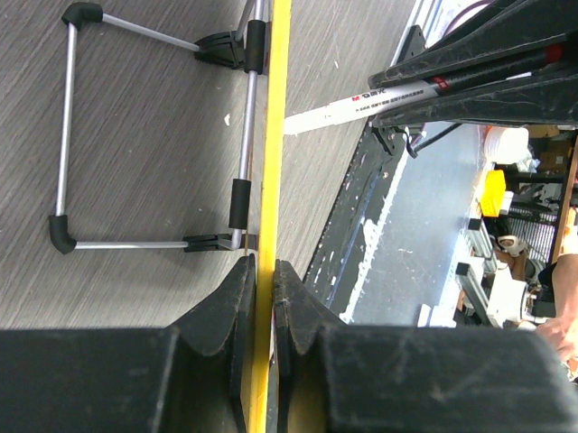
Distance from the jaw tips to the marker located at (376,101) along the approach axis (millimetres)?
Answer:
67 mm.
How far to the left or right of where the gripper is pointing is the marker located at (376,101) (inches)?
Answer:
Right by 2.0 in.
